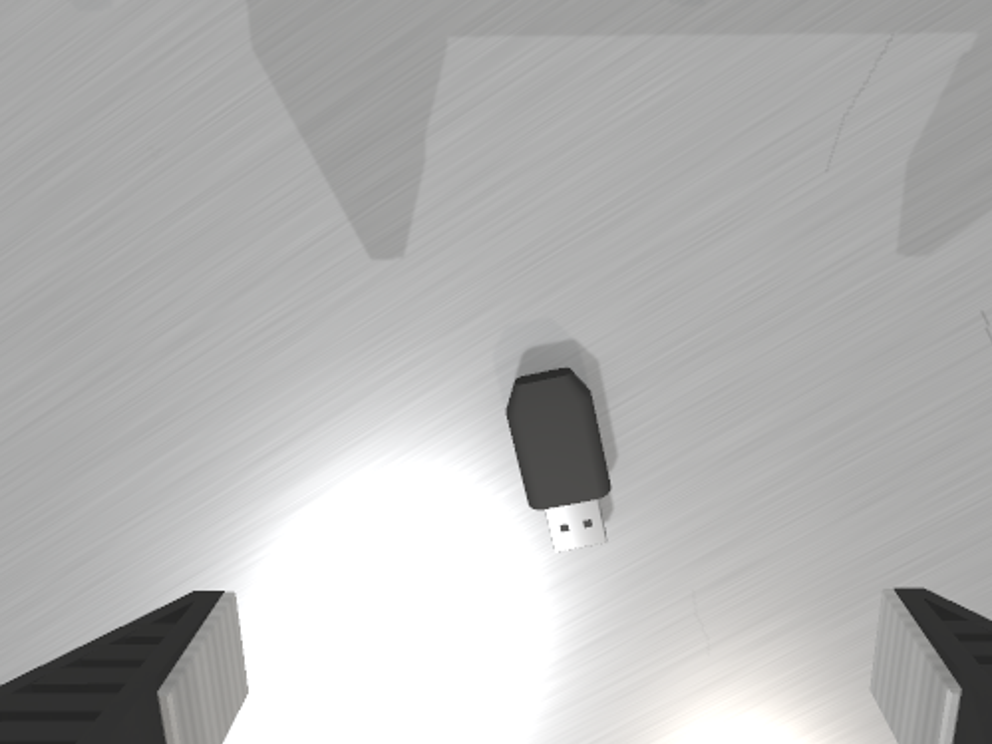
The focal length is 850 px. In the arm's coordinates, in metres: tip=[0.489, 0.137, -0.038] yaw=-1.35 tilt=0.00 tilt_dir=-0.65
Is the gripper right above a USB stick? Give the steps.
USB stick: pixel (561, 454)
Going straight down, the gripper lands at: (557, 477)
Error right in the image ≈ 0.001 m
Error up in the image ≈ 0.005 m
Image right, in the arm's axes = (cos(yaw), sin(yaw)) = (cos(-1.35), sin(-1.35)) = (0.219, -0.976)
Image up, in the arm's axes = (-sin(yaw), cos(yaw)) = (0.976, 0.219)
Move = error right × image right + error up × image up = 0.001 × (0.219, -0.976) + 0.005 × (0.976, 0.219) = (0.005, 0.000) m
Goal = tip + move = (0.489, 0.137) + (0.005, 0.000) = (0.494, 0.137) m
Distance to move = √(0.005² + 0.000²) = 0.005 m
Lined up (within 0.02 m)? 0.005 < 0.02, so yes
